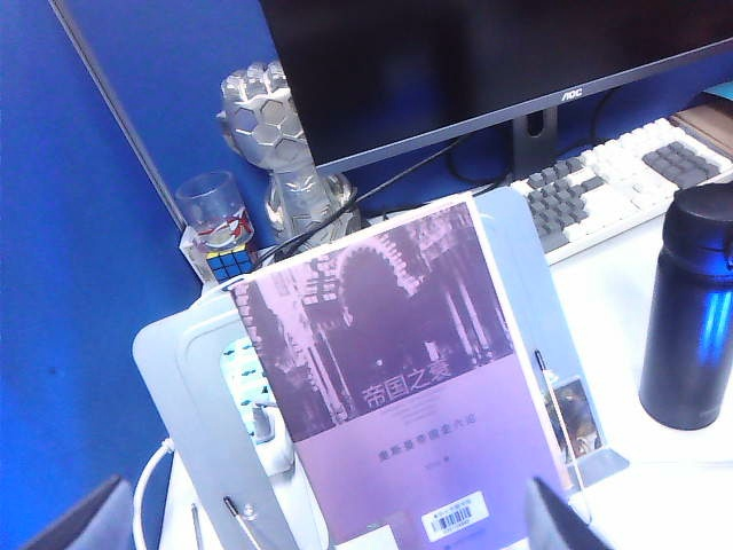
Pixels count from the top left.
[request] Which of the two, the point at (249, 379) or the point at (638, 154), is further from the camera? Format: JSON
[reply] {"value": "point at (638, 154)"}
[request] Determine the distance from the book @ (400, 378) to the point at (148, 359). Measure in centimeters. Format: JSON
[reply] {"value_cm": 15.7}
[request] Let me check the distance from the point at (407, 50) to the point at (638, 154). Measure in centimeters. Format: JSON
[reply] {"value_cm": 36.2}
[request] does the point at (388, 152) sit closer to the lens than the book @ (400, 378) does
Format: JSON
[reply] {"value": false}
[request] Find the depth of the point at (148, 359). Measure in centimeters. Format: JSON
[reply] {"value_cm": 32.4}
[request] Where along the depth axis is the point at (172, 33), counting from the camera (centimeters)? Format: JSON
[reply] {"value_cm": 63.2}
